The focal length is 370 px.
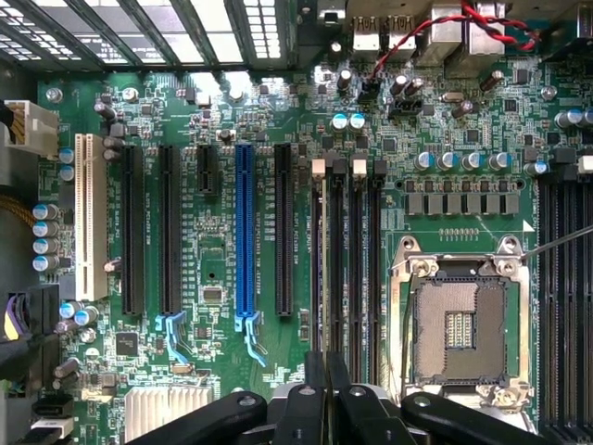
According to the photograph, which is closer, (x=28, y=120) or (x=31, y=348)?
(x=31, y=348)

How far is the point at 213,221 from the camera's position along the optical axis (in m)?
0.199

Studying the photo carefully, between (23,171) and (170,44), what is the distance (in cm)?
10.6

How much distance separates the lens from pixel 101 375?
19.8cm

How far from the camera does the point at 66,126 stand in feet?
0.651

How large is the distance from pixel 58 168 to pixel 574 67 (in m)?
0.288

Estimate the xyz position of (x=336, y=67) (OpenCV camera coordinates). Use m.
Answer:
(0.022, -0.087, 0.199)

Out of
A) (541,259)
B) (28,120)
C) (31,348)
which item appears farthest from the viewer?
(541,259)

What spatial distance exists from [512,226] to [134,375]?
0.223 meters

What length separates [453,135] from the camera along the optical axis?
19.9 centimetres

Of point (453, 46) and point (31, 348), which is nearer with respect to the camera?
point (31, 348)

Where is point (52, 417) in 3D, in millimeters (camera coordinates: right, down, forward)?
(-133, 104, 197)

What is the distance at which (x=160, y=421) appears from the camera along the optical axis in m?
0.193

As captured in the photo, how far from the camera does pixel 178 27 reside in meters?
0.159

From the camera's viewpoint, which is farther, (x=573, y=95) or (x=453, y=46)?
(x=573, y=95)

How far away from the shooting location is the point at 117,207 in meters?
0.199

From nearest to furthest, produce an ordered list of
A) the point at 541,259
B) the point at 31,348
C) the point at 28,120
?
the point at 31,348
the point at 28,120
the point at 541,259

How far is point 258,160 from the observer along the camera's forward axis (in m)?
0.199

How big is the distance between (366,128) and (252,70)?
0.070 m

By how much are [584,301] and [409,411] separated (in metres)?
0.162

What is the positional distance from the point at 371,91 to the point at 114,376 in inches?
8.10

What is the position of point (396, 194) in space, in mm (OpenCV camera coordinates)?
(55, -18, 199)

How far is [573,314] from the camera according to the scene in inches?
7.70
